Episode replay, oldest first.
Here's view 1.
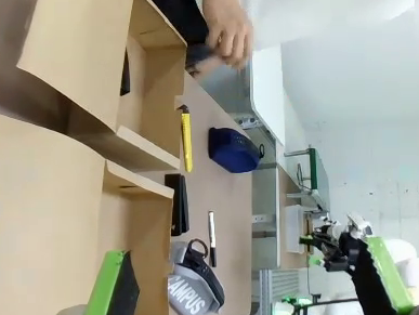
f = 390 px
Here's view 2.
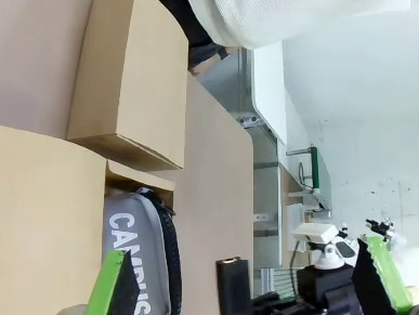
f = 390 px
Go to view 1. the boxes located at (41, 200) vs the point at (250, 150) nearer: the boxes located at (41, 200)
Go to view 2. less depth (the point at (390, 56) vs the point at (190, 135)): the point at (190, 135)
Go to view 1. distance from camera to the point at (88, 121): 496 mm
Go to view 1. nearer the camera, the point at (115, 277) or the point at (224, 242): the point at (115, 277)
